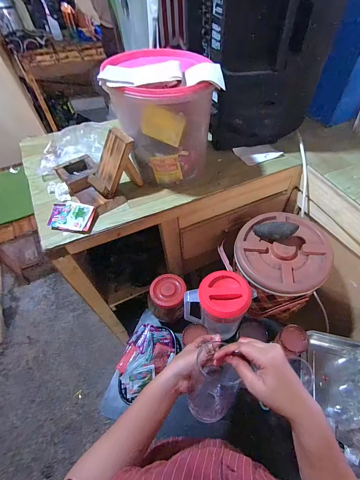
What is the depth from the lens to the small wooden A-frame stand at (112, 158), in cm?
58.8
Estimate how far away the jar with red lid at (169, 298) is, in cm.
70.1
